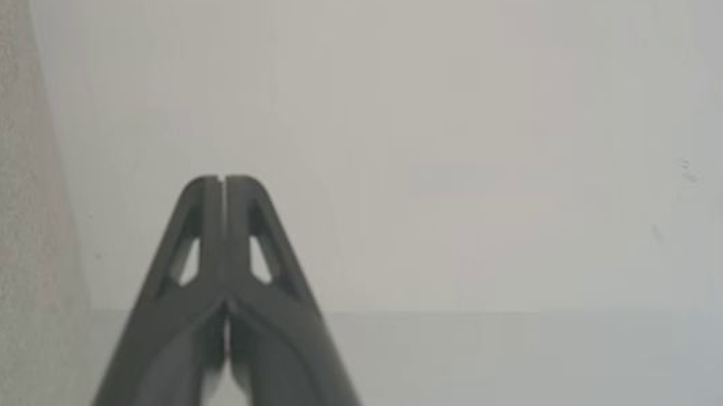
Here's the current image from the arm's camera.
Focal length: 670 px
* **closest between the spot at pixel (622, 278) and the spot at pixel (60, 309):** The spot at pixel (60, 309)
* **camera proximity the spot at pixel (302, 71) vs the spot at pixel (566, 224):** The spot at pixel (302, 71)
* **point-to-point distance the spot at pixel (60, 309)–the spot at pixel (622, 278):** 0.493m
